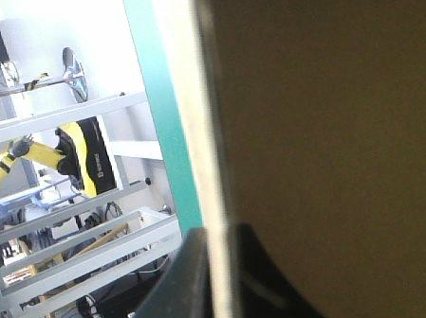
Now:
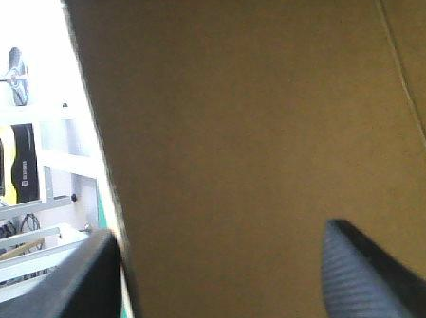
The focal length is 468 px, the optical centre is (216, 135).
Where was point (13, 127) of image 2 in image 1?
[79, 123]
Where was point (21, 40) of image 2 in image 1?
[73, 36]
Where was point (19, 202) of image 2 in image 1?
[98, 192]
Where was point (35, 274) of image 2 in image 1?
[126, 258]
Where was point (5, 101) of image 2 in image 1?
[67, 101]
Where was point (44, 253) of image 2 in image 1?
[130, 237]
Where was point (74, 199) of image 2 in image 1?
[148, 182]
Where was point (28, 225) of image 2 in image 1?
[111, 213]
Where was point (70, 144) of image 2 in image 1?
[134, 130]
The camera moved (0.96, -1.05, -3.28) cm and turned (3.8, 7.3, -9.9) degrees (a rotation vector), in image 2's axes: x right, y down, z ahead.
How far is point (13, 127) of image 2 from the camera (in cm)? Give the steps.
Same point in image 1: (79, 123)
Lens distortion: small
With the camera's turn undone = (79, 123) rotated by (-3.8, -7.3, 9.9) degrees = (14, 124)
Shift in y = 124 - 127 = -3 px, too small to triangulate
Estimated depth ≈ 279.3 cm
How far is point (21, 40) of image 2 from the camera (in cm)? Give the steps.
Same point in image 1: (73, 36)
Lens distortion: small
With the camera's turn undone = (73, 36) rotated by (-3.8, -7.3, 9.9) degrees = (25, 35)
Shift in y = 35 - 40 = -5 px, too small to triangulate
Estimated depth ≈ 305.7 cm
